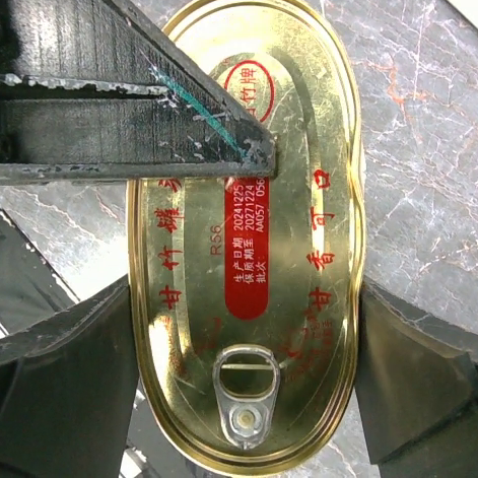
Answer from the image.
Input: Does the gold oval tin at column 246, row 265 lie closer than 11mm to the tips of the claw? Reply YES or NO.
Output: NO
